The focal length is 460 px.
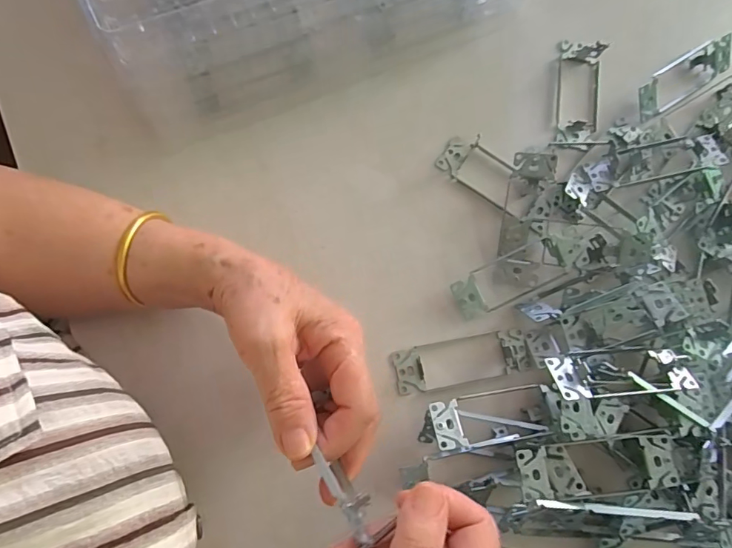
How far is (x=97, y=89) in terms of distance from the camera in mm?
444

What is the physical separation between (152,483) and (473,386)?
232 mm

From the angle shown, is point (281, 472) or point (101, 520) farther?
point (281, 472)

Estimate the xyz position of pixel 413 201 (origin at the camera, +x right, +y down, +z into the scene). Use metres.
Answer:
(0.040, -0.062, 0.390)

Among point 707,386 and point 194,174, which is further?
point 194,174

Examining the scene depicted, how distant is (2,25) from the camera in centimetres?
43.4

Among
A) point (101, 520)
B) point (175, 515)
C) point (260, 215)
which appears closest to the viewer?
point (101, 520)

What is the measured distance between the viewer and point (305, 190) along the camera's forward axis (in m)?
0.389

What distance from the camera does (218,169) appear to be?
0.388 meters

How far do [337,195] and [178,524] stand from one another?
0.258 metres

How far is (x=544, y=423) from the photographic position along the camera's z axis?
0.338 m

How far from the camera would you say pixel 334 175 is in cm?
39.2

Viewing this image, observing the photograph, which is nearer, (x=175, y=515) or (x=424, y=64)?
(x=175, y=515)

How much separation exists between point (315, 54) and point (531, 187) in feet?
0.670

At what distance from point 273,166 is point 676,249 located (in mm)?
339

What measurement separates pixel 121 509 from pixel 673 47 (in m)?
0.550

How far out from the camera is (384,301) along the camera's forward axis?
373 millimetres

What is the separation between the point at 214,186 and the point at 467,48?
10.12 inches

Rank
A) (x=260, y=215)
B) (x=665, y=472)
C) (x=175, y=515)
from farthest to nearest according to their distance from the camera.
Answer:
(x=260, y=215), (x=665, y=472), (x=175, y=515)

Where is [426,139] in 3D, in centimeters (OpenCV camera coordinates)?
(5.2, -11.5, 39.7)

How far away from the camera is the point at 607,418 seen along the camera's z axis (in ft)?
1.088

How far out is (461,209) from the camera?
39.0cm

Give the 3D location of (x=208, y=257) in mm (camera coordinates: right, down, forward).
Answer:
(-99, -10, 290)
